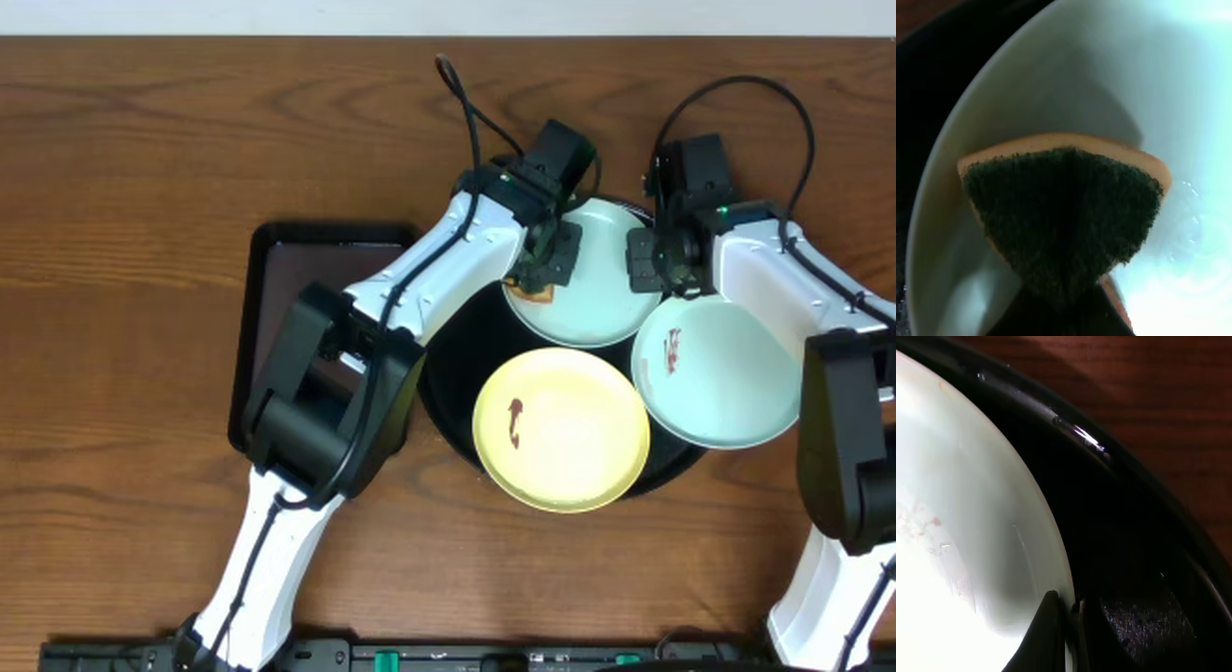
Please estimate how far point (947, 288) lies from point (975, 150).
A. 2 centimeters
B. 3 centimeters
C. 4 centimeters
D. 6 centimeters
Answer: C. 4 centimeters
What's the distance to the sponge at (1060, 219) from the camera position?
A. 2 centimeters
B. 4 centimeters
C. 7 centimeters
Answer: C. 7 centimeters
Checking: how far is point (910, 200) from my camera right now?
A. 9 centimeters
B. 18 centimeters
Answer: A. 9 centimeters
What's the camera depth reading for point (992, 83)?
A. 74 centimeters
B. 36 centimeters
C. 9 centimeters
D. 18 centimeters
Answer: C. 9 centimeters
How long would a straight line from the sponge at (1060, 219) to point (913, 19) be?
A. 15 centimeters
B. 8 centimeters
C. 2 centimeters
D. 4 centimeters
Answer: B. 8 centimeters
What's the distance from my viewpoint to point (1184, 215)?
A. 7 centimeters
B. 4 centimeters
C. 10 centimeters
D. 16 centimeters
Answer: C. 10 centimeters
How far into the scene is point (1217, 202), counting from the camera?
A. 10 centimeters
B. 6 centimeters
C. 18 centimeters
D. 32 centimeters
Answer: A. 10 centimeters
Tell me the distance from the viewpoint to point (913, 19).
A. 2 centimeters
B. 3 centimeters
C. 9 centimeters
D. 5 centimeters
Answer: C. 9 centimeters
